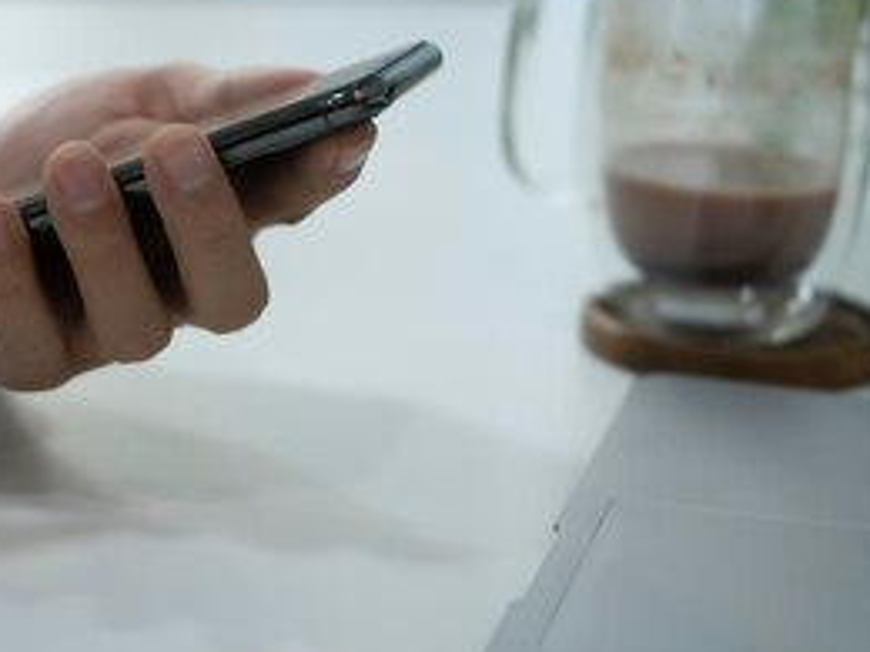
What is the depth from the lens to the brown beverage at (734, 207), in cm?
84.2
